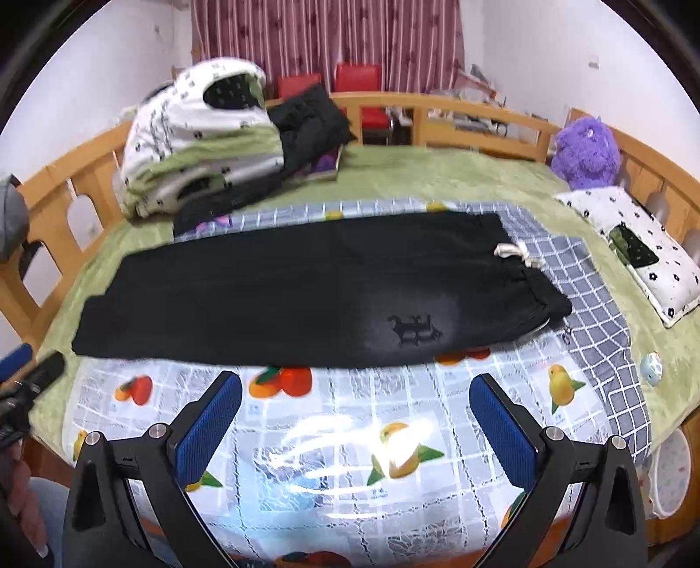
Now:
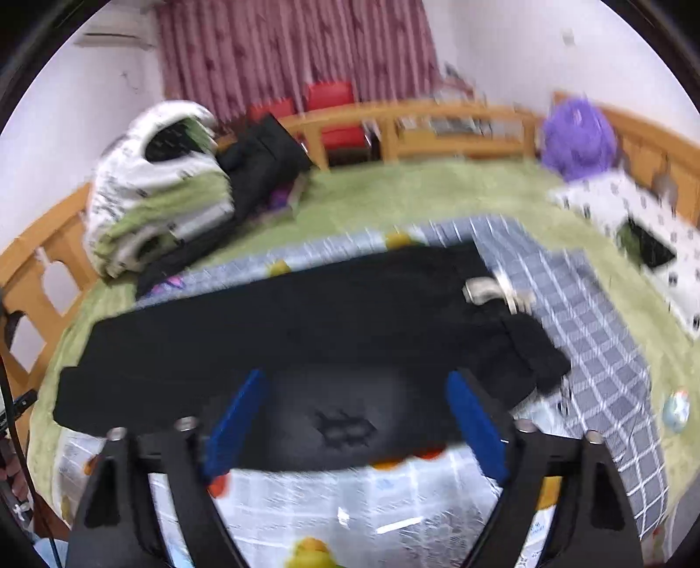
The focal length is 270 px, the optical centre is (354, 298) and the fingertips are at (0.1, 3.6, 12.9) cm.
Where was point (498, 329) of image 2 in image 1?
[518, 275]
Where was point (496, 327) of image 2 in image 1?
[517, 274]
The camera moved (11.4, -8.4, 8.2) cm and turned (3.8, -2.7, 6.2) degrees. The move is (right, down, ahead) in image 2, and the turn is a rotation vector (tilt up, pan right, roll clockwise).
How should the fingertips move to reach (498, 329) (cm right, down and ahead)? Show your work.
In image 1: (518, 275)
Lens distortion: too large to triangulate
Depth by eye ≈ 31.0 cm
Right of the camera ≈ 18.5 cm
Down from the camera ≈ 4.0 cm
From the fingertips = (right, down, depth) − fingertips = (18.5, 4.0, 31.0) − (0.1, 3.6, 12.9) = (18.4, 0.4, 18.1) cm
Is that point where the fingertips would close? no
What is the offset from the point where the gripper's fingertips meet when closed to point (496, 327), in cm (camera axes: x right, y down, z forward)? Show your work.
In image 1: (517, 274)
Lens distortion: too large to triangulate
Depth by eye ≈ 31.2 cm
Right of the camera ≈ 18.3 cm
Down from the camera ≈ 3.8 cm
From the fingertips = (right, down, depth) − fingertips = (18.3, 3.8, 31.2) − (0.1, 3.6, 12.9) = (18.2, 0.2, 18.3) cm
Is that point where the fingertips would close? no
